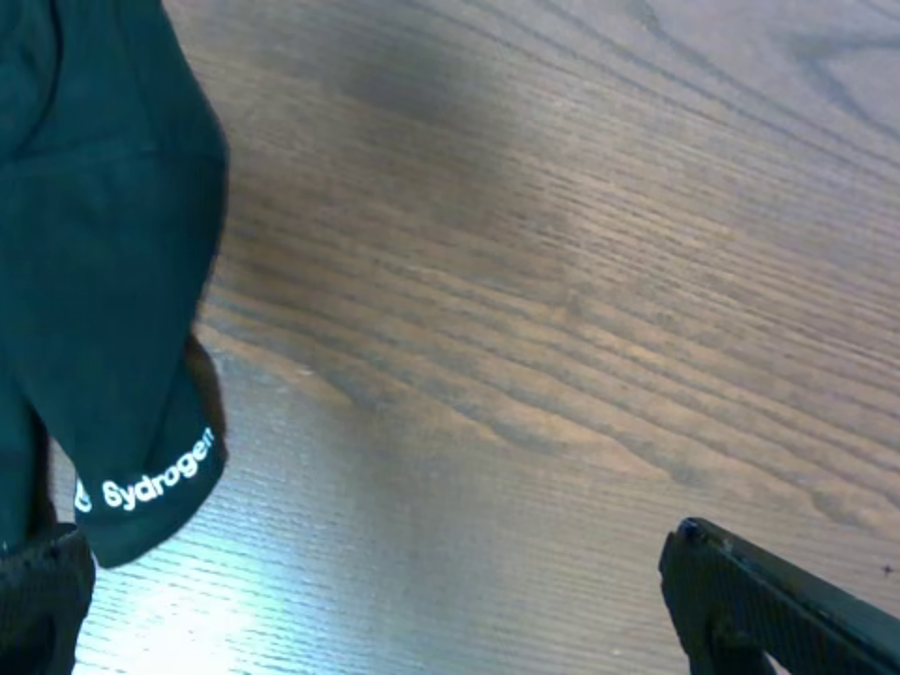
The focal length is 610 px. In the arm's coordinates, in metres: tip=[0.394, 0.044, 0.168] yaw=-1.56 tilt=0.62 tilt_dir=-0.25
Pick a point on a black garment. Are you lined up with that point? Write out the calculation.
Black garment: at (2, 143)
Where the gripper would land if lowered vertically: (304, 468)
Gap right in the image ≈ -0.126 m
Gap up in the image ≈ 0.131 m
Image right, in the arm's axes = (cos(yaw), sin(yaw)) = (cos(-1.56), sin(-1.56)) = (0.011, -1.000)
Image up, in the arm's axes = (-sin(yaw), cos(yaw)) = (1.000, 0.011)
Move = gap right × image right + gap up × image up = -0.126 × (0.011, -1.000) + 0.131 × (1.000, 0.011) = (0.130, 0.127) m
New position = tip + move = (0.394, 0.044) + (0.130, 0.127) = (0.524, 0.171) m
Distance to move = √(0.130² + 0.127²) = 0.182 m
Lined up (within 0.02 m)? 0.182 ≥ 0.02, so no
